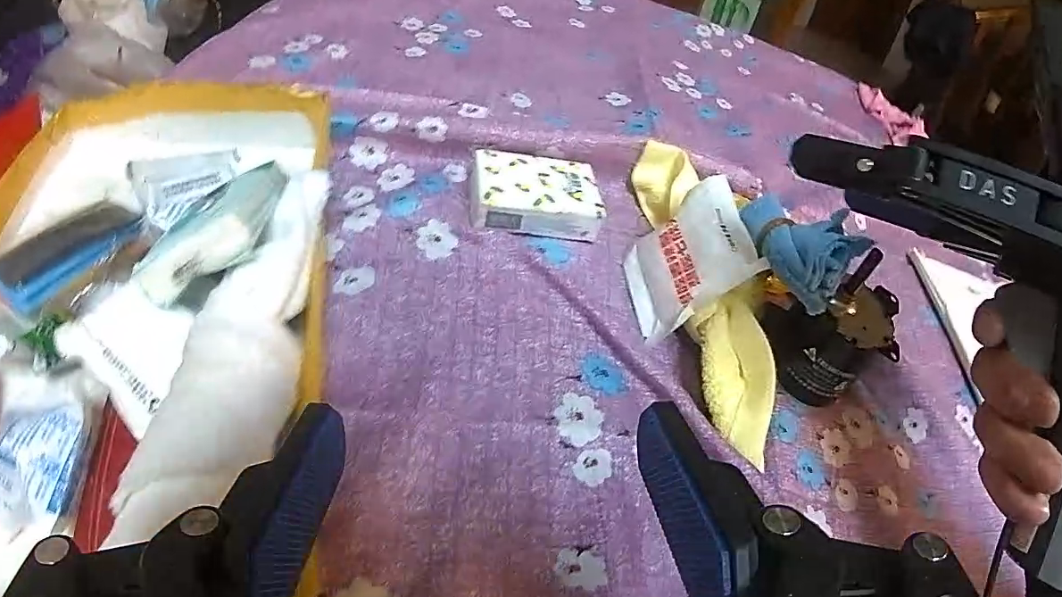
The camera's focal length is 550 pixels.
To tow the black motor toward the nearer side edge of the picture, do you pull it right?
Answer:
yes
Taking the top-left corner as the origin, which would have the maximum y pixel coordinate, the tissue pack or the black motor?
Answer:
the black motor
Sliding the tissue pack straight sideways in the image until it meets the black motor, which direction would it travel: right or left?
Answer:
right
Would the white packet at column 692, row 252 be left of centre in a horizontally flipped copy of this image?
Answer:
yes
